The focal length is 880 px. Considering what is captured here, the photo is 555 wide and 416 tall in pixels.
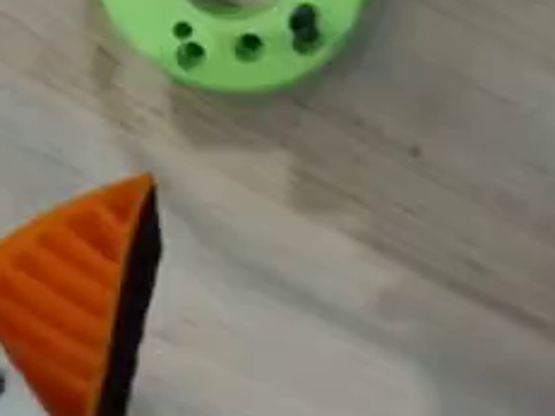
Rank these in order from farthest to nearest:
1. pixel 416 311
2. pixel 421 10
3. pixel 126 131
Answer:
pixel 416 311
pixel 126 131
pixel 421 10

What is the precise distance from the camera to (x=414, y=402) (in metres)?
0.364

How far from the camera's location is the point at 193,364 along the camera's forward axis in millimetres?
363

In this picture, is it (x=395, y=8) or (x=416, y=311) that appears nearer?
(x=395, y=8)

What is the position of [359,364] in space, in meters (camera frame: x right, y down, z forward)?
(0.033, 0.063, 0.358)

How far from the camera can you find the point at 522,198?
0.321 metres

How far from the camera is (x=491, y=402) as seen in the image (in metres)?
0.362

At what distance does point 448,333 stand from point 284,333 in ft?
0.213

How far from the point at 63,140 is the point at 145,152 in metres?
0.030

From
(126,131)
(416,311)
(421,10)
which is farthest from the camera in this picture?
(416,311)

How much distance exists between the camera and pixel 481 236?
0.329m

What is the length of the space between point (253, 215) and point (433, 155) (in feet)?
0.232

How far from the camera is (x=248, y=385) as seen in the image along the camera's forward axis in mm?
366

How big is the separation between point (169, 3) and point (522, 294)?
0.174 meters

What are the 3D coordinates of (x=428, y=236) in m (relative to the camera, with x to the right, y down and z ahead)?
(0.057, 0.011, 0.330)

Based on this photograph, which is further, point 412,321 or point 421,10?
point 412,321

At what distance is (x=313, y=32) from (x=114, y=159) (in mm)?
91

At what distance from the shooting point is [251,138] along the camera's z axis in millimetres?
318

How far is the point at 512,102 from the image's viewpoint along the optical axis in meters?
0.305

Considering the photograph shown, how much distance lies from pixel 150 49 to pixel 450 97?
0.344 feet

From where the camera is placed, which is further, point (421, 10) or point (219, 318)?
point (219, 318)

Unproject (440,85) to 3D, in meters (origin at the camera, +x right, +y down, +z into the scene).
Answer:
(0.058, -0.043, 0.305)

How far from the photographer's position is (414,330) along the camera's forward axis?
1.145ft
